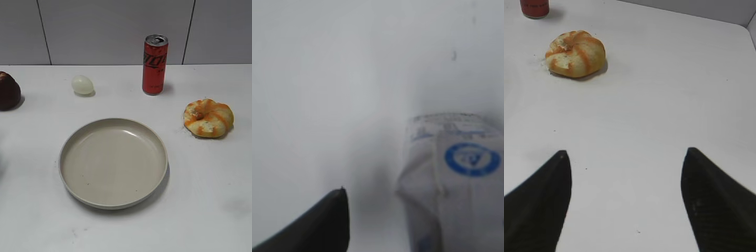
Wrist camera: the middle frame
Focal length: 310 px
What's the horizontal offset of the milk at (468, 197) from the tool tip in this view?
right by 0.4 in
